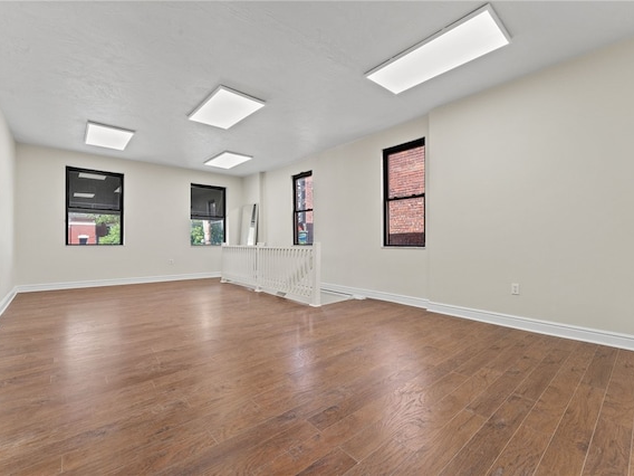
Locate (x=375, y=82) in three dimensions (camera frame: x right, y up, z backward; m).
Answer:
(0.65, 1.72, -3.28)

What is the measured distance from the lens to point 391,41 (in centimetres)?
262

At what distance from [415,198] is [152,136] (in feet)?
14.4

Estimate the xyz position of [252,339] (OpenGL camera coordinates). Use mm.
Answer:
(-611, -969, -2907)

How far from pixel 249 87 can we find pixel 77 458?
11.2ft

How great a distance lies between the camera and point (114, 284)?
648 cm

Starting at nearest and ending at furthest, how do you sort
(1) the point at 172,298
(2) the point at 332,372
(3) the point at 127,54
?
(2) the point at 332,372 → (3) the point at 127,54 → (1) the point at 172,298

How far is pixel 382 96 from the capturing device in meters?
3.65

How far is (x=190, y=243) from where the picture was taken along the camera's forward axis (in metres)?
7.53

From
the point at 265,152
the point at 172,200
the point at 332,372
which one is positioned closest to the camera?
the point at 332,372

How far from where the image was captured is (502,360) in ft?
7.60

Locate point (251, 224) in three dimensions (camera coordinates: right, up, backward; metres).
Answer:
(-1.72, 0.37, -8.02)

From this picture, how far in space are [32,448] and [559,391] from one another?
2825mm

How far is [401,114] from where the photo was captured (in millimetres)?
4174

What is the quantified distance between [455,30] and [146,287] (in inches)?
256

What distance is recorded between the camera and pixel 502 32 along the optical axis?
2444mm

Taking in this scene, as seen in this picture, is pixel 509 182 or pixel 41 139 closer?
pixel 509 182

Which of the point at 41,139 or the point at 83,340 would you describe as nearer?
the point at 83,340

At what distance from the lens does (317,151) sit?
601 centimetres

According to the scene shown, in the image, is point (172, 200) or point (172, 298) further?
point (172, 200)

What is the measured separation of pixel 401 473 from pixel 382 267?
3.72 metres

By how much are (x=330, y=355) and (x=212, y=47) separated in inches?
113

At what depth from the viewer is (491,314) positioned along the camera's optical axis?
11.0 ft
